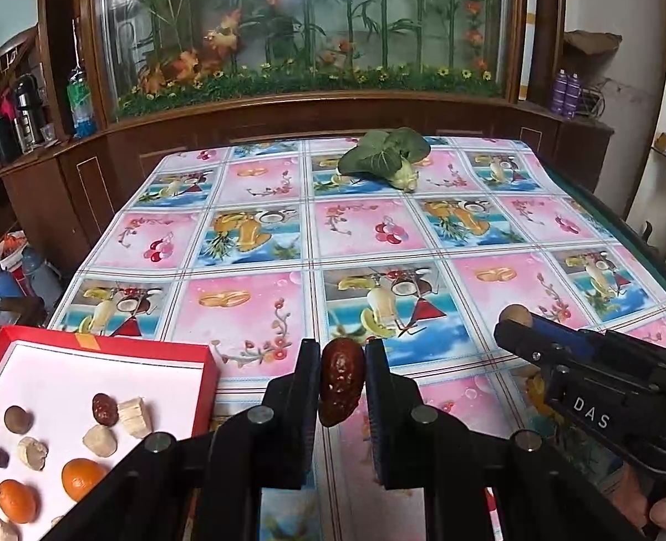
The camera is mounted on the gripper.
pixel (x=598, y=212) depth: 469 mm
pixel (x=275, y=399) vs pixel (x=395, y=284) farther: pixel (x=395, y=284)
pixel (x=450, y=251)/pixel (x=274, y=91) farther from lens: pixel (x=274, y=91)
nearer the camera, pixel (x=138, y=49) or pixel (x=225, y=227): pixel (x=225, y=227)
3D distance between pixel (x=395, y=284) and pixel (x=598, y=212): 443 mm
